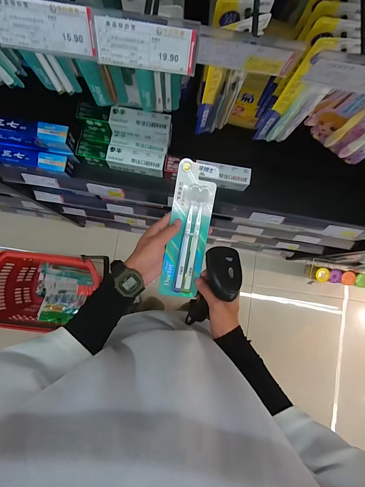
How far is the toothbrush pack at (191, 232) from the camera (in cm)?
45.5
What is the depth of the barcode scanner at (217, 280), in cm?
50.3
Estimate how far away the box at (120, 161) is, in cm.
69.7
